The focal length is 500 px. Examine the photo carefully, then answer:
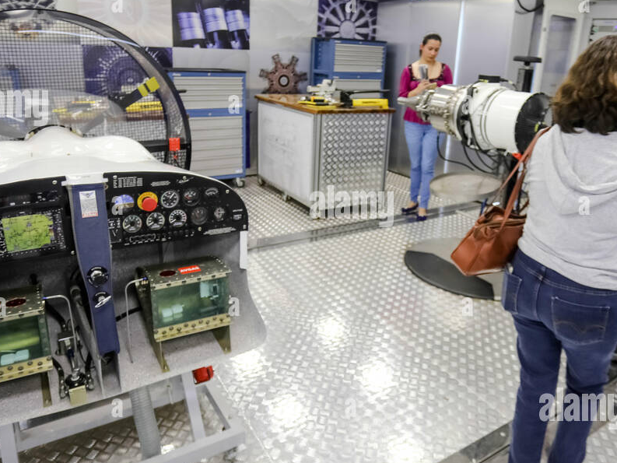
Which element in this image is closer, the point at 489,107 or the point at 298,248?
the point at 489,107

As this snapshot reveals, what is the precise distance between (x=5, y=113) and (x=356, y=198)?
3.41m

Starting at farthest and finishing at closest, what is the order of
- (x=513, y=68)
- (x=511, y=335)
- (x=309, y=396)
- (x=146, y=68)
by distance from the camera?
(x=513, y=68)
(x=511, y=335)
(x=309, y=396)
(x=146, y=68)

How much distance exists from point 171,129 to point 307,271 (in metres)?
1.77

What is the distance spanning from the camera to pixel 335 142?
4.62 metres

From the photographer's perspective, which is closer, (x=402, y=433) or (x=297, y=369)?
(x=402, y=433)

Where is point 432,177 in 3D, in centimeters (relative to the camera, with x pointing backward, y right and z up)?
(-470, 119, 51)

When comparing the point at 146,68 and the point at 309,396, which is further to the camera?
the point at 309,396

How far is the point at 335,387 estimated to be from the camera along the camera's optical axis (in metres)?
2.44

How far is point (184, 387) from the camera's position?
6.70 feet

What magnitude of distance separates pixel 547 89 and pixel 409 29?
195 centimetres

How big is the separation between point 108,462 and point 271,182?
3755 mm

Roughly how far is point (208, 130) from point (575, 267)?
4434mm

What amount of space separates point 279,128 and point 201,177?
141 inches

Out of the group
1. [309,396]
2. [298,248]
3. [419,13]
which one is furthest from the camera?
[419,13]

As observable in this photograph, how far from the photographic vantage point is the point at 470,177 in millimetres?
4186

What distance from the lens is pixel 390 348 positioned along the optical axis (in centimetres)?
275

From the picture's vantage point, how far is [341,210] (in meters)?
4.90

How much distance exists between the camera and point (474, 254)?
1692mm

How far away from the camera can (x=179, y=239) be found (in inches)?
70.0

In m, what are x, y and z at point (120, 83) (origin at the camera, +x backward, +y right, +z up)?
(-1.98, -0.70, 0.56)

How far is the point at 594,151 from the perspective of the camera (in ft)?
4.43

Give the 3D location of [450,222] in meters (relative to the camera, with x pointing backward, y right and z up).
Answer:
(-4.68, 1.36, 0.09)
